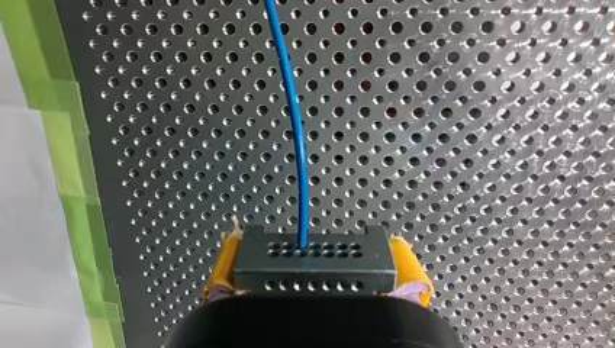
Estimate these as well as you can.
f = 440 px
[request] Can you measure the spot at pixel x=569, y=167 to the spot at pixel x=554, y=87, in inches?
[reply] Around 2.6 in.
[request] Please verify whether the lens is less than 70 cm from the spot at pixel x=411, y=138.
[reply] Yes.
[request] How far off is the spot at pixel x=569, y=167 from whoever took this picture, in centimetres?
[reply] Around 33.2 cm.
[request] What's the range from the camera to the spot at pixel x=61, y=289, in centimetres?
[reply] Around 47.2 cm.
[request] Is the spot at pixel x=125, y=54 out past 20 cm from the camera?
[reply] Yes.
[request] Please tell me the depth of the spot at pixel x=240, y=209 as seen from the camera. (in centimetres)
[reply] Around 39.0 cm.
